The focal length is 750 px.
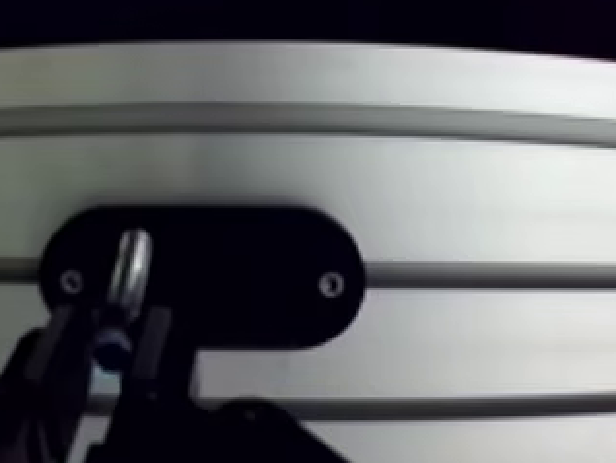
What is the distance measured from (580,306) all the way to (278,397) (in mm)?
112

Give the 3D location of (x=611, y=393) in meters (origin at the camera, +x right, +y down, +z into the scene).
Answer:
(0.119, 0.061, 0.268)

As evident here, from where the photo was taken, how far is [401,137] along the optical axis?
234mm

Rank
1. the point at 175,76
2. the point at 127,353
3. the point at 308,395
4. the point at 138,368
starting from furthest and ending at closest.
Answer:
the point at 308,395
the point at 175,76
the point at 127,353
the point at 138,368

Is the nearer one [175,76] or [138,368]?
[138,368]

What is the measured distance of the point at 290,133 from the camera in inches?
9.16

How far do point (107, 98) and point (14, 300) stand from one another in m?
0.077

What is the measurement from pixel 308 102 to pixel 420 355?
0.309ft

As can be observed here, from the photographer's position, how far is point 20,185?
0.231m

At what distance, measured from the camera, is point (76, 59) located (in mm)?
221

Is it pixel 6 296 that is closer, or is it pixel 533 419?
pixel 6 296

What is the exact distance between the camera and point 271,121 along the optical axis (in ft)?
0.772

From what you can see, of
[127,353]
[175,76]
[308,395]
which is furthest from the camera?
[308,395]

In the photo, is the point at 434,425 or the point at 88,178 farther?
the point at 434,425

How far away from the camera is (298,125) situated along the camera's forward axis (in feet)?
0.774

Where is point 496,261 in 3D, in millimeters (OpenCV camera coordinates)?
(65, 10, 251)

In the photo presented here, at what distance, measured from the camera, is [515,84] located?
0.756 feet

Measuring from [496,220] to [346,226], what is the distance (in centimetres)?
5.0

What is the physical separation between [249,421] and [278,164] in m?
0.121

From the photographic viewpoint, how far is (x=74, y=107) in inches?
9.07

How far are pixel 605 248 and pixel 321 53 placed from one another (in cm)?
11.8

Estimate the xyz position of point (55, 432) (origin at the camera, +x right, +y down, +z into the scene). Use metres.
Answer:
(-0.051, 0.041, 0.141)

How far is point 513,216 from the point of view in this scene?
9.54 inches
